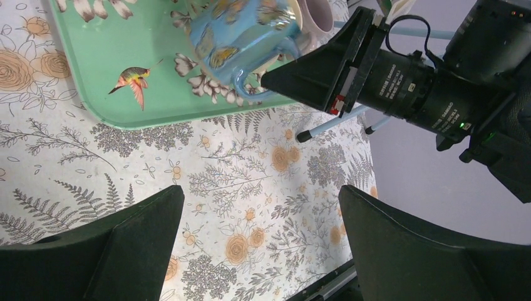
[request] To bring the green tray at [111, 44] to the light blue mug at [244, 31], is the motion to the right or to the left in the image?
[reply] right
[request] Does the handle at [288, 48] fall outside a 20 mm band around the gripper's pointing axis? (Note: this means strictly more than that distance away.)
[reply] Yep
